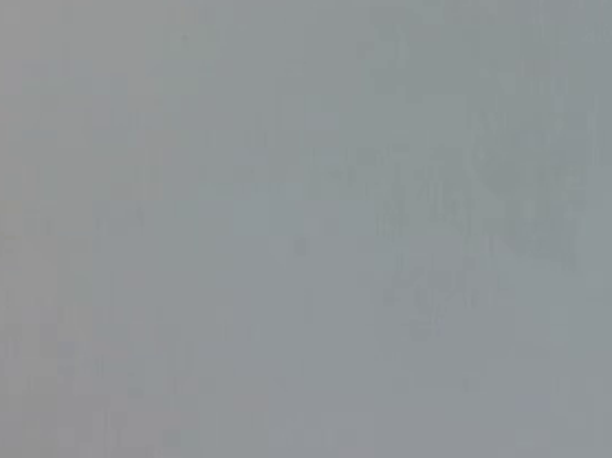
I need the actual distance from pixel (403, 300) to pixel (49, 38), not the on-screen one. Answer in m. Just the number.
0.17
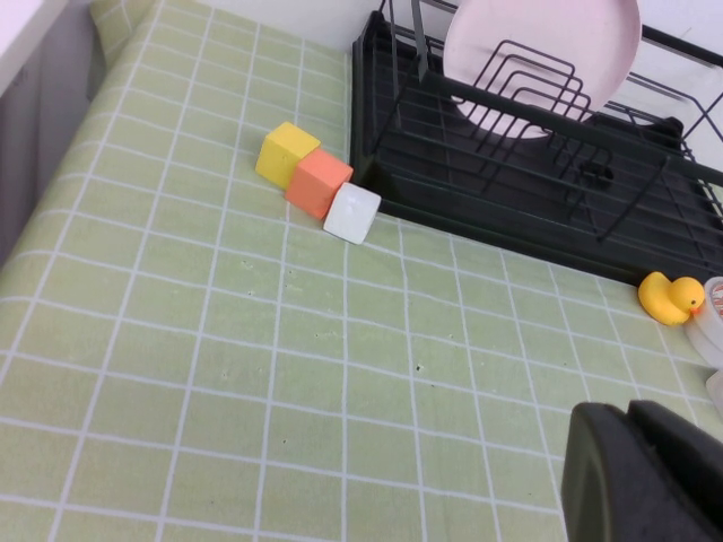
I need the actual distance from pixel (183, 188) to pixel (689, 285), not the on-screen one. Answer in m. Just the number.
0.43
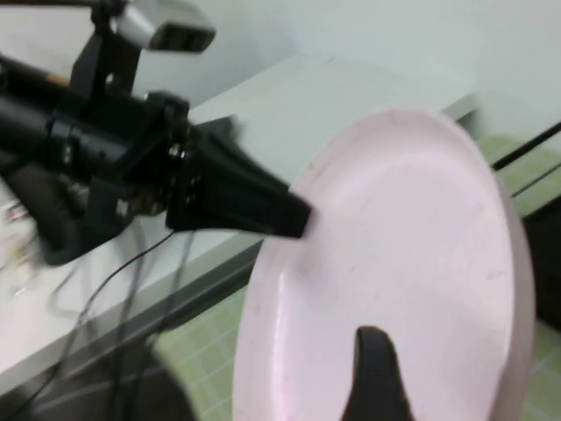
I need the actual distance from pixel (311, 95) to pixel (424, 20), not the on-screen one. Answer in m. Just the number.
0.28
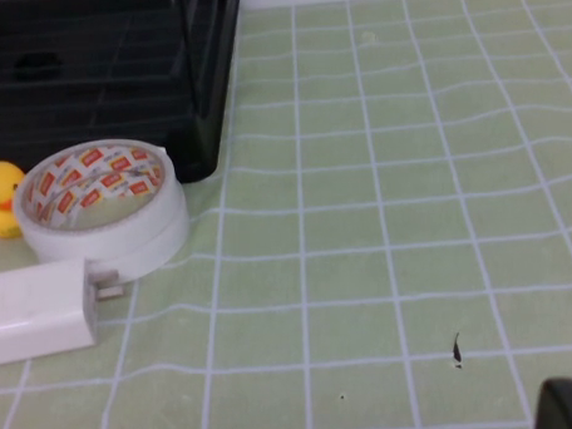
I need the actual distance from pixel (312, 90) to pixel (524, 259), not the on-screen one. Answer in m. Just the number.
0.21
